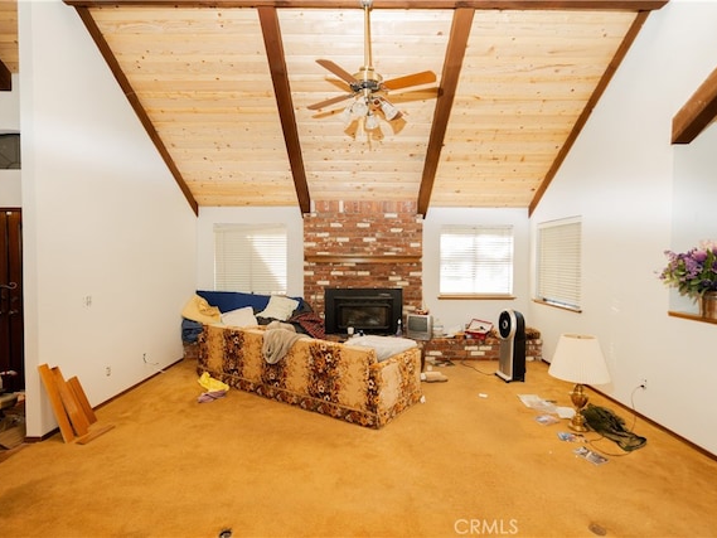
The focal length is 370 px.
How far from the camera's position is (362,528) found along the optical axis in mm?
2109

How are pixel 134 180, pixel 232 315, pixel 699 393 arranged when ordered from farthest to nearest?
pixel 232 315, pixel 134 180, pixel 699 393

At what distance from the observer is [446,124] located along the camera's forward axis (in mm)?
4418

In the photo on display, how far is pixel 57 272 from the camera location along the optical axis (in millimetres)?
3302

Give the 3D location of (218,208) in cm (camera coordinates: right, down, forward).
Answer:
(-244, -106, 644)

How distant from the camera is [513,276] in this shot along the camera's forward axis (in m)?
6.30

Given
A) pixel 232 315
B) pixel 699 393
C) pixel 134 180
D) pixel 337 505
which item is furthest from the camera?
pixel 232 315

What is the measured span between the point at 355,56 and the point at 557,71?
219 centimetres

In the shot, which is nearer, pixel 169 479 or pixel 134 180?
pixel 169 479

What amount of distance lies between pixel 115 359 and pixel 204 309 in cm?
180

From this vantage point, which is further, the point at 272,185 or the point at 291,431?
the point at 272,185

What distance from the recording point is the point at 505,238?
20.8ft

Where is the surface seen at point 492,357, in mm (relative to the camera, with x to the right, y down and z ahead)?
(2037, 1345, 5567)

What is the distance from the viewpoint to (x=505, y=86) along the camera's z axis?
410 centimetres

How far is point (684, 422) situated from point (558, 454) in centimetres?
116

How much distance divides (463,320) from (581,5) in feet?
14.7

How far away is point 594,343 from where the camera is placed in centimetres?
299

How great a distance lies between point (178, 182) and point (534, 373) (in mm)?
5867

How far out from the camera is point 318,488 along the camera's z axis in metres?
2.48

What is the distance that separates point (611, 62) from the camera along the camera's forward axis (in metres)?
3.85

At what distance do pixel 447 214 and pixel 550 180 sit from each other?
162 cm

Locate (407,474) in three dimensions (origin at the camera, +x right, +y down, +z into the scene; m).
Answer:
(0.35, 1.48, 2.63)

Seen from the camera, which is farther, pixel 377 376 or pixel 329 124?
pixel 329 124
